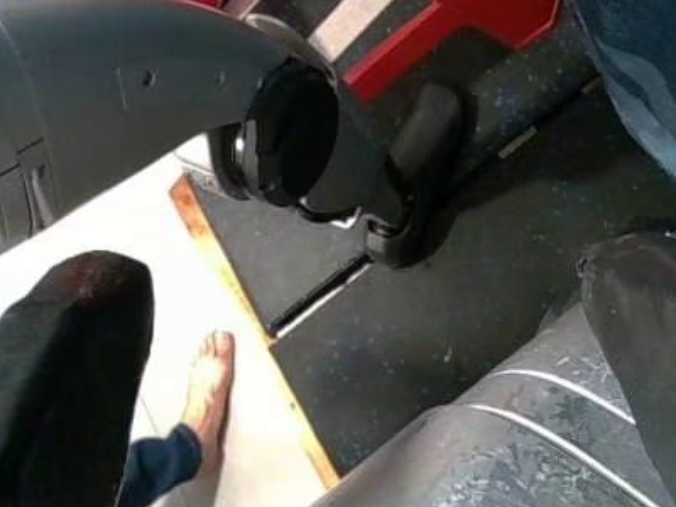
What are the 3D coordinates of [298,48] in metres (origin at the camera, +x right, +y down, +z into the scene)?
(-0.024, -0.122, 0.399)

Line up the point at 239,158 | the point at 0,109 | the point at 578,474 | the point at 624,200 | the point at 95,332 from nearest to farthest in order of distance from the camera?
the point at 95,332 → the point at 578,474 → the point at 0,109 → the point at 239,158 → the point at 624,200

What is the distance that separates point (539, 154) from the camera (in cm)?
67.7

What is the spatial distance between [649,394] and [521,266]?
2.062 ft

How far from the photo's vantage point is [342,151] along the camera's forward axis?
0.457 metres

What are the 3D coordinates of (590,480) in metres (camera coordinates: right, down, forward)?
(0.042, 0.038, 0.115)

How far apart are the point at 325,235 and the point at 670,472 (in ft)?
2.338

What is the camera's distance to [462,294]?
73.1 centimetres

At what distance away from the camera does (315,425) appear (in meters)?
0.820

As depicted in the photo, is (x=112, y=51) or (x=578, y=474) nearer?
(x=578, y=474)

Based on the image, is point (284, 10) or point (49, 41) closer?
point (49, 41)

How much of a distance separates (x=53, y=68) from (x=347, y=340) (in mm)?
610

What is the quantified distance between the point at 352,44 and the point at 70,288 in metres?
0.733

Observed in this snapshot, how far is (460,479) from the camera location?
0.121 metres

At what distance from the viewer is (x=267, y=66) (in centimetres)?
34.3

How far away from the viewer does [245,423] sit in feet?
3.961

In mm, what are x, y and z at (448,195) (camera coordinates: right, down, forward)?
(118, -63, 729)

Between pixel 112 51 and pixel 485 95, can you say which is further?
pixel 485 95

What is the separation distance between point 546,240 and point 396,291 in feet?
0.566

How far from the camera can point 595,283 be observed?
104 millimetres

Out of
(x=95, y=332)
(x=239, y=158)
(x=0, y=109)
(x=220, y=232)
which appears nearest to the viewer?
(x=95, y=332)

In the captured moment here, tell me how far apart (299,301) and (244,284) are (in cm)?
8.2

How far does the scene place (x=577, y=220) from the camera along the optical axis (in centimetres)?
66.4
